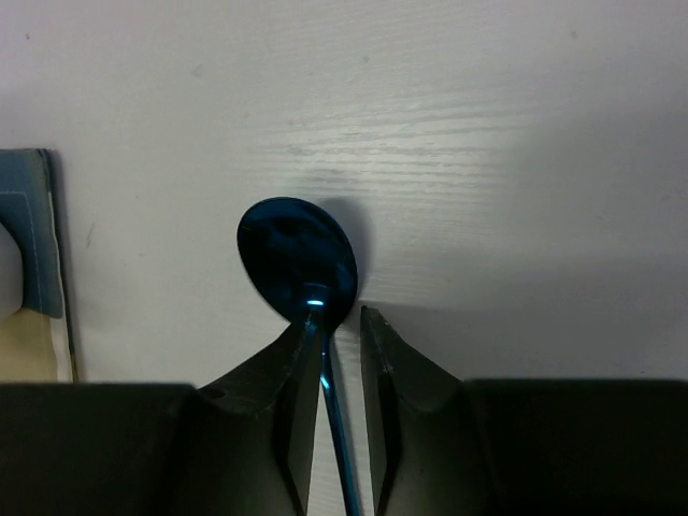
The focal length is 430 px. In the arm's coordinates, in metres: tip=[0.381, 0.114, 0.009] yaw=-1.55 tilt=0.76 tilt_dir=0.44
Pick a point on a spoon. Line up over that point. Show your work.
Spoon: pixel (297, 255)
Going straight down, the gripper lands at: (340, 315)
Error right in the image ≈ -0.012 m
Error up in the image ≈ 0.022 m
Image right, in the arm's axes = (cos(yaw), sin(yaw)) = (cos(-1.55), sin(-1.55)) = (0.021, -1.000)
Image up, in the arm's axes = (-sin(yaw), cos(yaw)) = (1.000, 0.021)
Move = error right * image right + error up * image up = -0.012 * (0.021, -1.000) + 0.022 * (1.000, 0.021) = (0.022, 0.012) m
Target = tip + move = (0.381, 0.114) + (0.022, 0.012) = (0.403, 0.126) m
Length of the move = sqrt(0.022^2 + 0.012^2) = 0.025 m
Lined up before moving (within 0.02 m)? 0.025 >= 0.02, so no
